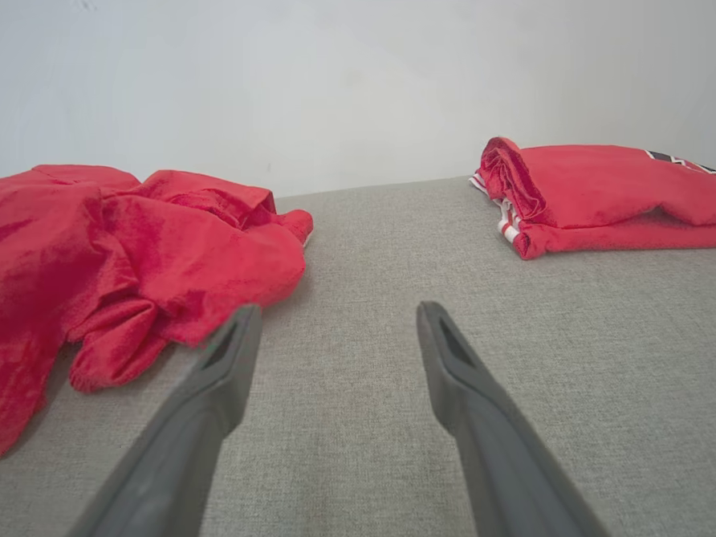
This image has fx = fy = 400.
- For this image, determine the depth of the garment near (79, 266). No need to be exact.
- approximately 21 centimetres
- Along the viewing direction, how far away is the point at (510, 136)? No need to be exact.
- approximately 59 centimetres
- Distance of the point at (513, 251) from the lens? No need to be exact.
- approximately 29 centimetres
